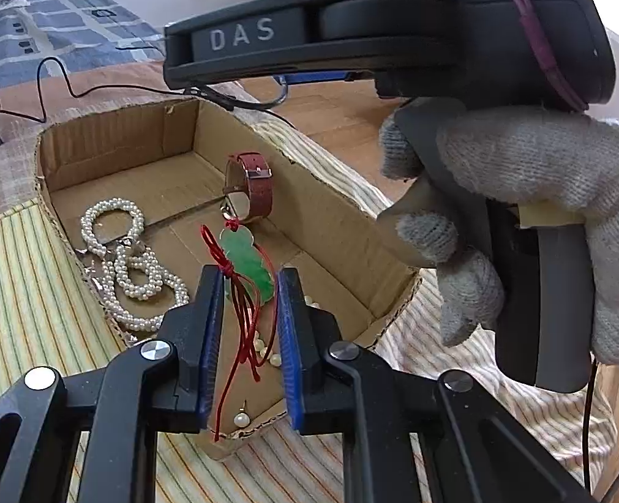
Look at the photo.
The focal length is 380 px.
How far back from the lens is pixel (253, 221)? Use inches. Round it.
12 in, roughly.

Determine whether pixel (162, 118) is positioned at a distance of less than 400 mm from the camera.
Yes.

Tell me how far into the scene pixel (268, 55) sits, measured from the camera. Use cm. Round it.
8 cm or so.

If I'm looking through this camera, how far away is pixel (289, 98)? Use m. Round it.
1.29 m, roughly.

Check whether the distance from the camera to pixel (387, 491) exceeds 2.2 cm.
Yes.

